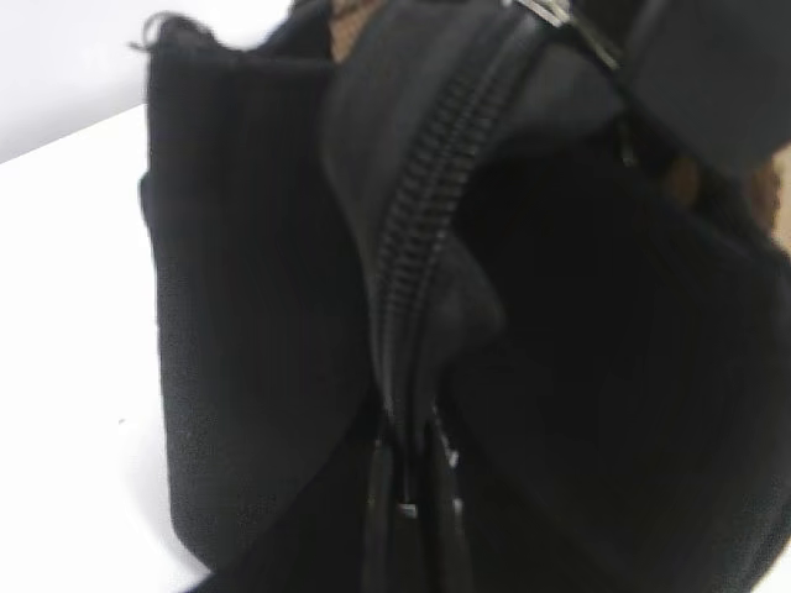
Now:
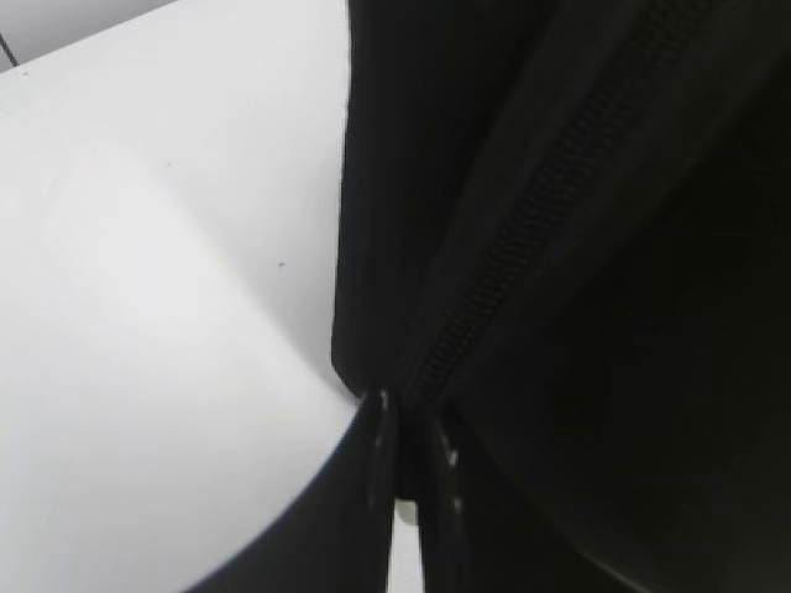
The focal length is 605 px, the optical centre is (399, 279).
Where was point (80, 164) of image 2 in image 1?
out of view
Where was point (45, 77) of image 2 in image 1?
out of view
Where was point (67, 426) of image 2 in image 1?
out of view
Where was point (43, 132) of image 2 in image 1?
out of view
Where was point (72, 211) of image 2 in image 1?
out of view
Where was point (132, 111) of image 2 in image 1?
out of view
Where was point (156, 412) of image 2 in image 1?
out of view
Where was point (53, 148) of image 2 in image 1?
out of view
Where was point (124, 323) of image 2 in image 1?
out of view
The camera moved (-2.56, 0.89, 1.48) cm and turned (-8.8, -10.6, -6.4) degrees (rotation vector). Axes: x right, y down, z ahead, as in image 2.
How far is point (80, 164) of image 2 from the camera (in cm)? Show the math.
In image 1: out of view, so can't triangulate
Estimated depth ≈ 22.6 cm
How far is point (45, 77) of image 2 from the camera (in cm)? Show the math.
In image 1: out of view, so can't triangulate
Estimated depth ≈ 24.9 cm
